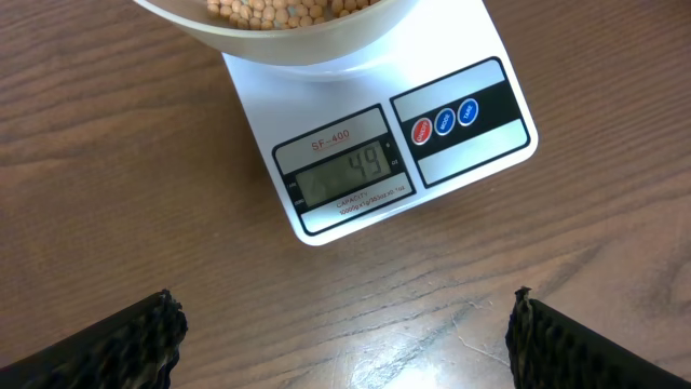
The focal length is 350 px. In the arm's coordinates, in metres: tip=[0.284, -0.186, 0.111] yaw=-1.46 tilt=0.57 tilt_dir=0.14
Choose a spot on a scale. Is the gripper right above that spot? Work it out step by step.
Scale: pixel (390, 123)
Where the gripper would land: (350, 272)
Error right in the image ≈ 0.023 m
Error up in the image ≈ 0.085 m
Image right, in the arm's axes = (cos(yaw), sin(yaw)) = (cos(-1.46), sin(-1.46)) = (0.111, -0.994)
Image up, in the arm's axes = (-sin(yaw), cos(yaw)) = (0.994, 0.111)
Move = error right · image right + error up · image up = 0.023 · (0.111, -0.994) + 0.085 · (0.994, 0.111) = (0.087, -0.013) m
Goal = tip + move = (0.284, -0.186) + (0.087, -0.013) = (0.371, -0.199) m
Length of the move = √(0.087² + (-0.013)²) = 0.088 m
Lined up (within 0.02 m)? 0.088 ≥ 0.02, so no
